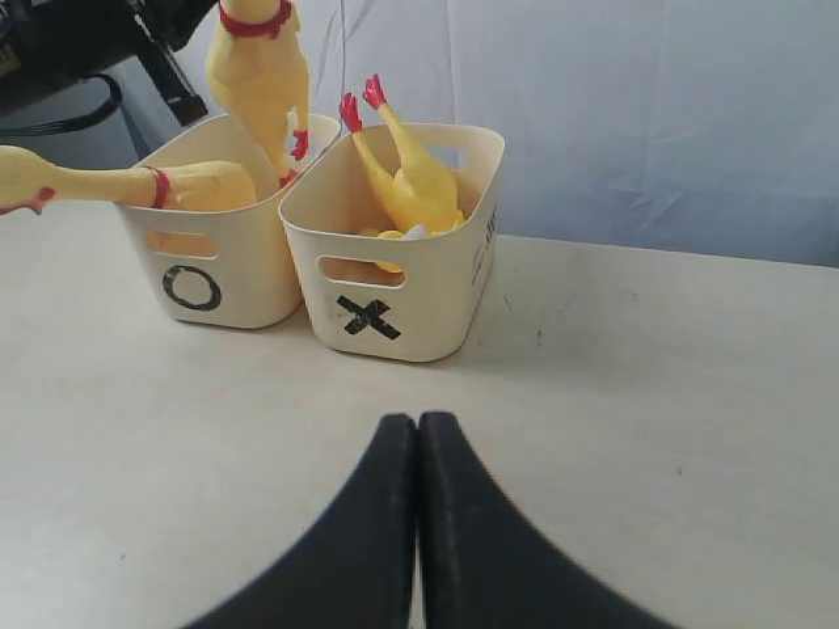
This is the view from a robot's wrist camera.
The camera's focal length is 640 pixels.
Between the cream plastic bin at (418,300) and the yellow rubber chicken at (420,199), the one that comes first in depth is the cream plastic bin.
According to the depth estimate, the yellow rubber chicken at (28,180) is 53.4 centimeters from the camera.
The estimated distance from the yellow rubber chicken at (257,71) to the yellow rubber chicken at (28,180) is 20.8 centimeters.
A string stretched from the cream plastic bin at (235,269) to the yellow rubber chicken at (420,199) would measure 19.5 centimeters.
